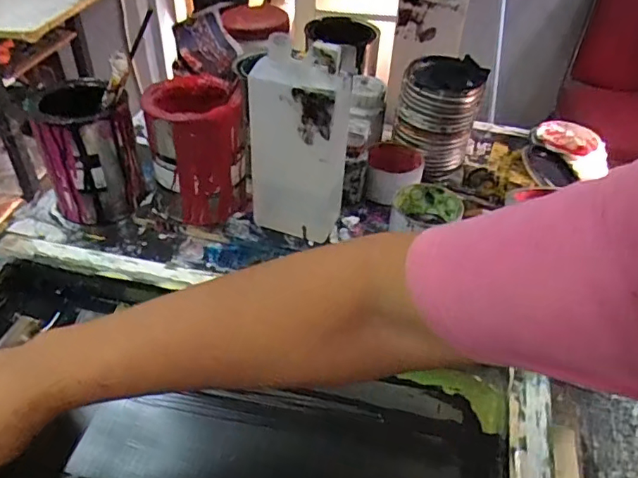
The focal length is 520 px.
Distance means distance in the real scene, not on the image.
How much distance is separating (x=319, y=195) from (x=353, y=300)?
28.9cm

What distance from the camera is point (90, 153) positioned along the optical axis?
592 millimetres

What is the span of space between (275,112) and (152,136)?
0.157 meters

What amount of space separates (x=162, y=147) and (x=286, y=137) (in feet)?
0.485

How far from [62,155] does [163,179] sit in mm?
112

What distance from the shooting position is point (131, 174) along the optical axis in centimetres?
64.6

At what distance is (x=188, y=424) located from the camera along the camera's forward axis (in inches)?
17.02

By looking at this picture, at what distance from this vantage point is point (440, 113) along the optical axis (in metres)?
0.666

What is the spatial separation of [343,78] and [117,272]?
0.978ft

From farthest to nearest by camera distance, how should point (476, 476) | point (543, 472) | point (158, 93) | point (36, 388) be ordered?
point (158, 93) → point (476, 476) → point (543, 472) → point (36, 388)

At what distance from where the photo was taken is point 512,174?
2.270ft

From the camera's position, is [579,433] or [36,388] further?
[579,433]

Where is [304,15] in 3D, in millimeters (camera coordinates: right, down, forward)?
(-62, -968, 2258)

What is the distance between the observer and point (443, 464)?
0.416 metres

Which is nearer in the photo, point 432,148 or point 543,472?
point 543,472

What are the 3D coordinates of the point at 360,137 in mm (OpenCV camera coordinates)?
(50, -120, 616)

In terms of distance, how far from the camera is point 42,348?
327 mm

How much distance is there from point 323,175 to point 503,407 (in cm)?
28.3

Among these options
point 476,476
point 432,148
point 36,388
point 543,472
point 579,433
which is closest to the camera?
point 36,388

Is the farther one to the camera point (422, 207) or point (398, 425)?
point (422, 207)

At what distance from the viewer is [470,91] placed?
0.649 m

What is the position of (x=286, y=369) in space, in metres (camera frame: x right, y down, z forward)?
(-0.019, 0.079, 0.316)

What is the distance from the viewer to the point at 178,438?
42.9 centimetres
